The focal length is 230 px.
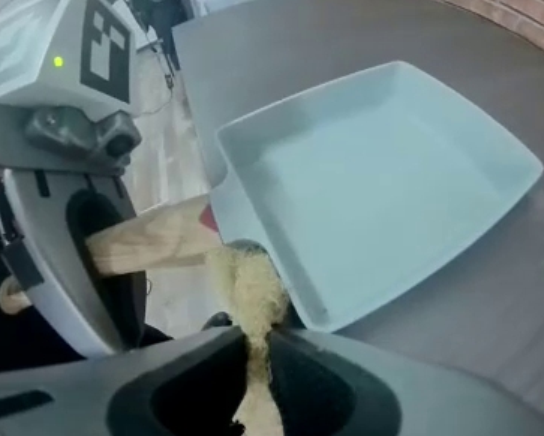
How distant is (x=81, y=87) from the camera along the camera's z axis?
0.255ft

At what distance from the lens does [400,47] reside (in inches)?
10.85

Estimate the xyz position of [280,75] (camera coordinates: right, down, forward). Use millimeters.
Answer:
(14, -186, 268)

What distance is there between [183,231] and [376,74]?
9.01 inches

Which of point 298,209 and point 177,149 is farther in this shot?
point 177,149

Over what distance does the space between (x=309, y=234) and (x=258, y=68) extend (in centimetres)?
26.7

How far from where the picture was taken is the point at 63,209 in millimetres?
87

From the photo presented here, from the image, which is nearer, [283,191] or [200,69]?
[283,191]

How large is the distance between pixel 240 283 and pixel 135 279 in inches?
2.50

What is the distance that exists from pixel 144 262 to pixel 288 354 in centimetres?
8.5

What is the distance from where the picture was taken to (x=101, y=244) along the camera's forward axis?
102 millimetres

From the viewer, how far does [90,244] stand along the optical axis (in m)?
0.101

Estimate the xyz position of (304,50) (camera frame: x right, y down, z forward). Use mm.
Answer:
(54, -259, 302)

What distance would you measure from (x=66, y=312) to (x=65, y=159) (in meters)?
0.080

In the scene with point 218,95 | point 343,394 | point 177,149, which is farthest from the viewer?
point 177,149

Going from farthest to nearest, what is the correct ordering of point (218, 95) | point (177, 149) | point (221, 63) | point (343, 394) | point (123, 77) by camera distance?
point (177, 149)
point (221, 63)
point (218, 95)
point (123, 77)
point (343, 394)

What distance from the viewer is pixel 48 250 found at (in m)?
0.072

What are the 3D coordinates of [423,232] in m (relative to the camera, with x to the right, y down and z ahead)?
(0.106, 0.010, 0.143)

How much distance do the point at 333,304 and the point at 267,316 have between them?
0.052 meters

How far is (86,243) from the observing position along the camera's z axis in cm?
9.8

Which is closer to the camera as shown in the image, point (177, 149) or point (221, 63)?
point (221, 63)

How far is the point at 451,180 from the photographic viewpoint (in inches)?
6.13

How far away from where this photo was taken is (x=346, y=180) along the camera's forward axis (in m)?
0.171
